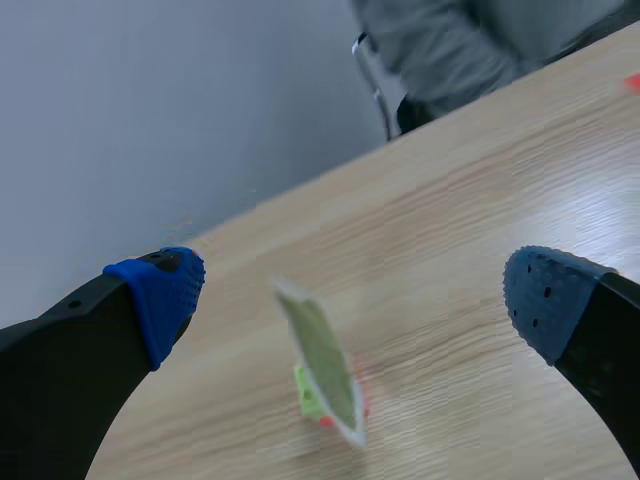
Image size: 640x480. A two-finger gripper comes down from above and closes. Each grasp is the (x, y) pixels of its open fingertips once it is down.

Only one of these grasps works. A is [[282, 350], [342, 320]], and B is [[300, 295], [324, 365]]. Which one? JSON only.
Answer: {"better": "A", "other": "finger_hits_object"}

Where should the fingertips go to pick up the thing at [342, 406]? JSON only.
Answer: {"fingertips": [[292, 359], [341, 332]]}

